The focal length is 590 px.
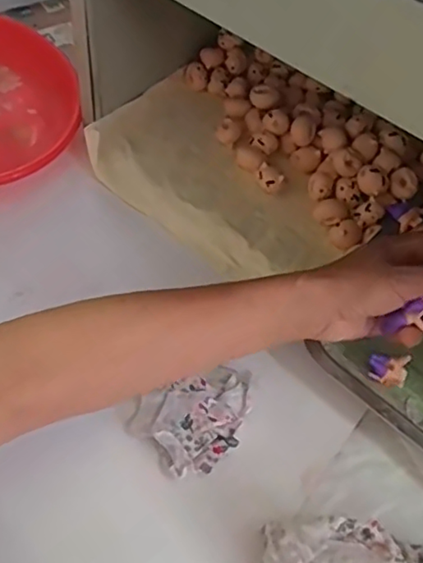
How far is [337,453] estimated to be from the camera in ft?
1.50

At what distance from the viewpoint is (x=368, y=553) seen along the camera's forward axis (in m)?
0.41

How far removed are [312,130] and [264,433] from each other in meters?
0.29

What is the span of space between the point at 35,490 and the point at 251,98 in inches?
16.28

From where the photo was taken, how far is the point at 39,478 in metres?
0.43

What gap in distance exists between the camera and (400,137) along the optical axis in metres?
0.57

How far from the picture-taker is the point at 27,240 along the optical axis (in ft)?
1.77

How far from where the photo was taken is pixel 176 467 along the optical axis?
1.419 ft

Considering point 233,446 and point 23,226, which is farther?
point 23,226

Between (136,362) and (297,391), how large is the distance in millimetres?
153

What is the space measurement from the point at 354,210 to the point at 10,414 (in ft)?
1.16

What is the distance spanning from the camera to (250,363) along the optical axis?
0.48 metres

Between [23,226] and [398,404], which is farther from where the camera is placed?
[23,226]

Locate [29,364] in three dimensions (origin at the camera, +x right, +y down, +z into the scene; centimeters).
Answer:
(-10.7, 4.8, 34.6)

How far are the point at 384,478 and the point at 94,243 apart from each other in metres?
0.30

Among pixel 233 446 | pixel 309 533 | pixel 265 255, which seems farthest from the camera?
pixel 265 255

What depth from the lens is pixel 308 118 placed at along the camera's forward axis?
58.2cm

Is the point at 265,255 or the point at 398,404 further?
the point at 265,255

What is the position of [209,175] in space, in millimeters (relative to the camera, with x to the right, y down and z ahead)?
(-3, -104, 571)

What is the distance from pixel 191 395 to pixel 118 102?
12.34 inches

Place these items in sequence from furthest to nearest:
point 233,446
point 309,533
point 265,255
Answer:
1. point 265,255
2. point 233,446
3. point 309,533

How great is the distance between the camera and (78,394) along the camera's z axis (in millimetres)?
368

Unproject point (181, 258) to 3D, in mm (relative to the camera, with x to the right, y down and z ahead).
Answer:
(-28, -21, 538)
